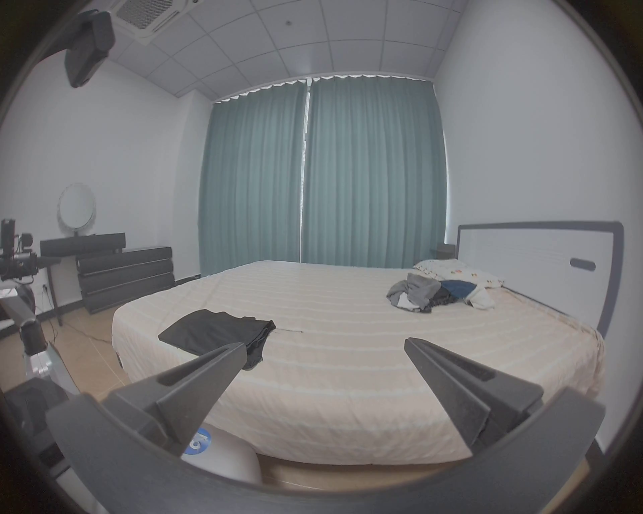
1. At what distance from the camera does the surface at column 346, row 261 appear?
Around 1.981 metres.
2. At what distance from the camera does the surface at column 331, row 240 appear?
Around 1.979 metres.
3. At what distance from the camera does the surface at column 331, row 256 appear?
Around 2.006 metres.
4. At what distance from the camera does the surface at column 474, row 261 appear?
Around 1.162 metres.
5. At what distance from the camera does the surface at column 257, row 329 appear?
Around 0.477 metres.
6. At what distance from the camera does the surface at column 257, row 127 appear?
Around 1.935 metres.
